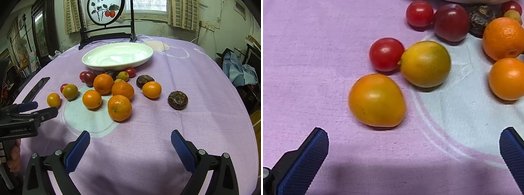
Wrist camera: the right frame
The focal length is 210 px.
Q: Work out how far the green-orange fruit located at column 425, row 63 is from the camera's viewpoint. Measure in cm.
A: about 15.6 centimetres
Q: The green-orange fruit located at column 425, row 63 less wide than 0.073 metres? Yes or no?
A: yes
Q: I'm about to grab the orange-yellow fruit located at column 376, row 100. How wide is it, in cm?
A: about 3.9 centimetres
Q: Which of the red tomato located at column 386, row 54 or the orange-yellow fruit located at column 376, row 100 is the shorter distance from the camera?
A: the orange-yellow fruit
